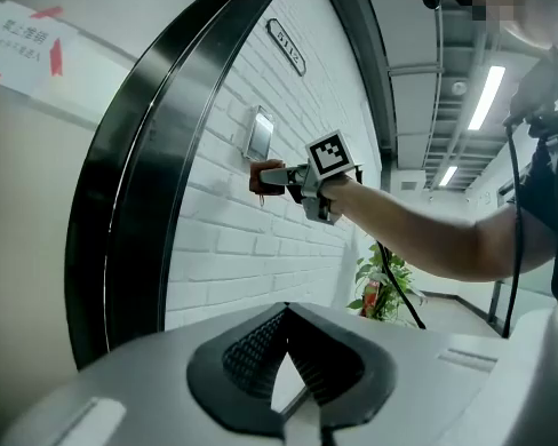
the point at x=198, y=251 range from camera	35.1cm
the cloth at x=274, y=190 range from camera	36.5cm
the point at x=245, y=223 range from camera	45.4cm
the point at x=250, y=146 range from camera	40.5cm
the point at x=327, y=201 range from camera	31.4cm
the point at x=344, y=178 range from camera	28.3cm
